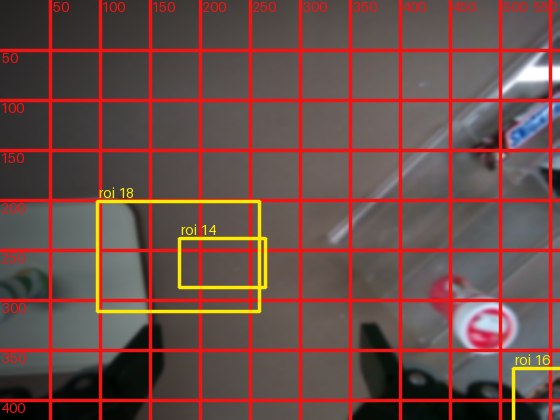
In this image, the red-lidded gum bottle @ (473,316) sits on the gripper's right.
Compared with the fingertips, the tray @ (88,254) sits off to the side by 0.280 meters left.
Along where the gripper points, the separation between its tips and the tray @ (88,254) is 0.334 meters.
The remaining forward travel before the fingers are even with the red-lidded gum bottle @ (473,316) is 0.162 meters.
